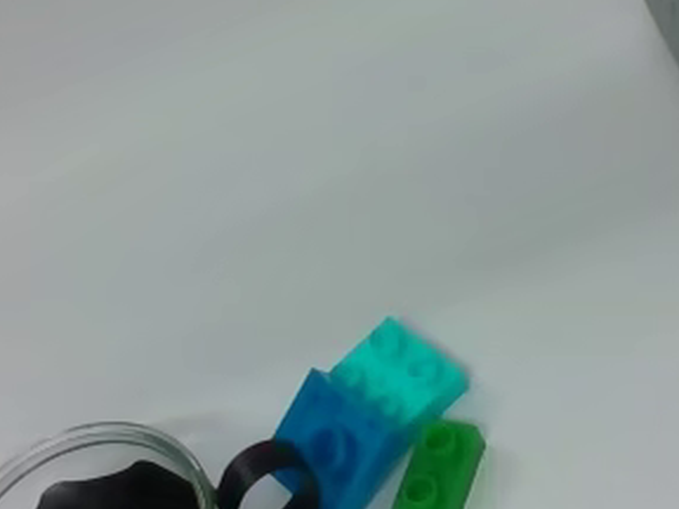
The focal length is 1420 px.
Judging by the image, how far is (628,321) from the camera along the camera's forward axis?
39.6cm

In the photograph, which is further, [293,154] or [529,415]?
[293,154]

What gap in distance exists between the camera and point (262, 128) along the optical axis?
48.8 cm

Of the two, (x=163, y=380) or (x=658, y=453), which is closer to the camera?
(x=658, y=453)

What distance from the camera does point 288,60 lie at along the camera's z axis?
0.505m

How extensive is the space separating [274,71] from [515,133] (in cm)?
9.8

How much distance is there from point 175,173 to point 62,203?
4.2 centimetres

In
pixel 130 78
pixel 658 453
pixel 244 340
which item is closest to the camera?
pixel 658 453

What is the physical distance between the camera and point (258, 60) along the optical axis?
510 mm

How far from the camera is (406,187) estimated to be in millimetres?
453

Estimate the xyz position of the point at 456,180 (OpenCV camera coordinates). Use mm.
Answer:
(37, -23, 447)

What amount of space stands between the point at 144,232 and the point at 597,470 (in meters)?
0.181

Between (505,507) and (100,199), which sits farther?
(100,199)

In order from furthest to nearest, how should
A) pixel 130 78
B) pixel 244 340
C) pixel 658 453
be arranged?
1. pixel 130 78
2. pixel 244 340
3. pixel 658 453

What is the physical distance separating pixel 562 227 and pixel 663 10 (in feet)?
0.238

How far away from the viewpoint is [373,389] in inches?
15.69

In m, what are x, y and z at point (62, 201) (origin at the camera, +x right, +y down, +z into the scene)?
(-0.096, -0.018, 0.498)

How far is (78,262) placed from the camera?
47.8 cm

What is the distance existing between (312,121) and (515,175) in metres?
0.079

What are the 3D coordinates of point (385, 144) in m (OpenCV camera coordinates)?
(0.015, -0.036, 0.466)

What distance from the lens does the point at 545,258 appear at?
418 millimetres

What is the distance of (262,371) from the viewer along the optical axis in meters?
0.426

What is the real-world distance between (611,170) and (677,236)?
0.109ft
